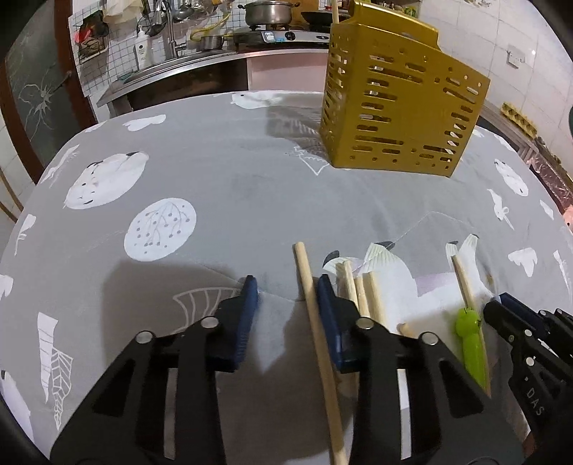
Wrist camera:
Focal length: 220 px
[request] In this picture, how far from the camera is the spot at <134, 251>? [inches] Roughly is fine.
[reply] Looks like 5 in.
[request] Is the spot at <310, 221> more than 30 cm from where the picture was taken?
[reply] No.
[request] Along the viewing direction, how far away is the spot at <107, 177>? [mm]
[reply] Roughly 180 mm from the viewpoint.
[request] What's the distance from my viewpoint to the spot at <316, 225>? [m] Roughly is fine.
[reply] 0.15 m.
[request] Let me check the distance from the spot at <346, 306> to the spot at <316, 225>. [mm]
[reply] About 72 mm, straight-line.
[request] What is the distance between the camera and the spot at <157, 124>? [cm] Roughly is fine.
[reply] It's about 25 cm away.
